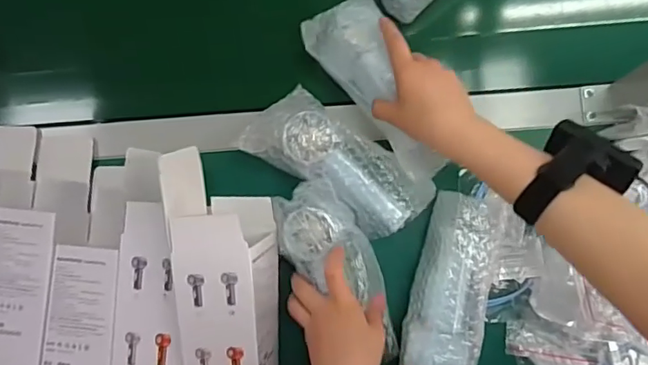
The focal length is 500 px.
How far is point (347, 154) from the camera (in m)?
0.486
